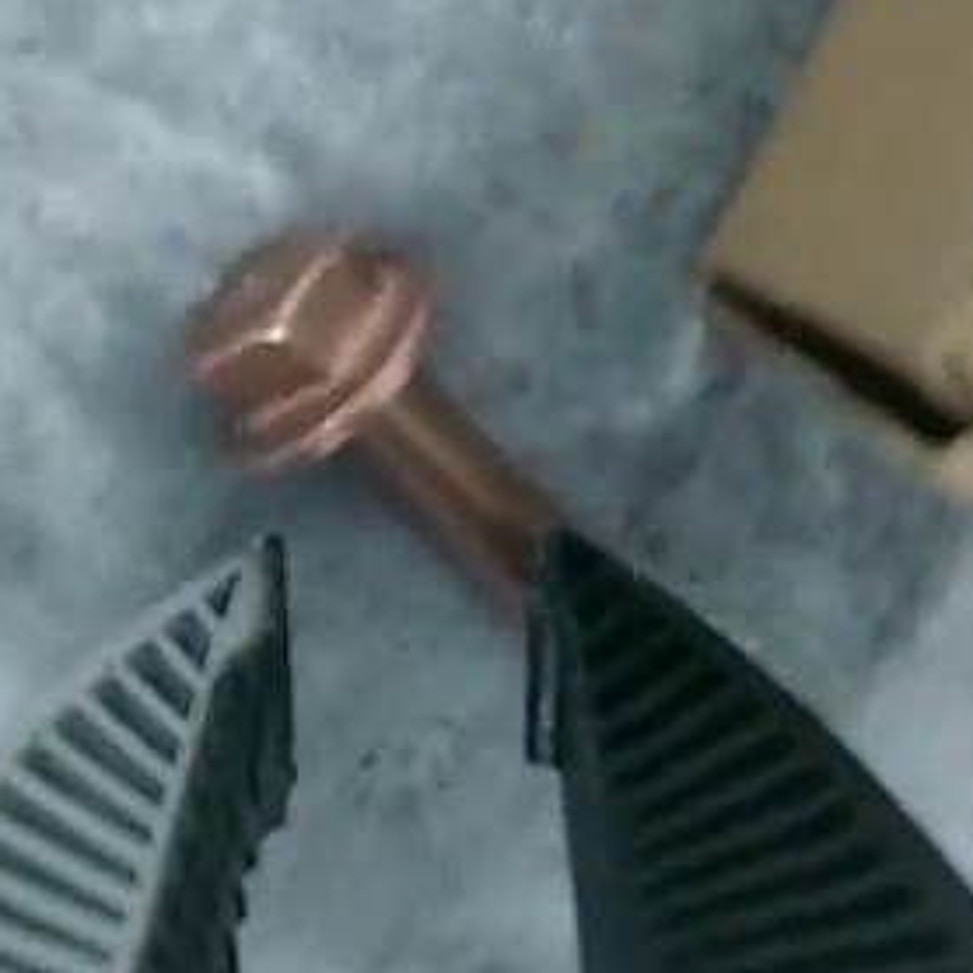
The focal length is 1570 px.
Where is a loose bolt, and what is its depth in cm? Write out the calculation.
Pixel: (320, 355)
Opposite edges: (210, 294), (515, 465)
Apparent span = √((515 − 210)² + (465 − 294)²) = 350 px
True span ≈ 2.9 cm
Depth = focal length × true span ÷ apparent span = 1570 × 2.9 ÷ 350 = 13.0 cm
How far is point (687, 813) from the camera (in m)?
0.097
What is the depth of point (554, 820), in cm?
14.5
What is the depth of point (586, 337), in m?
0.136
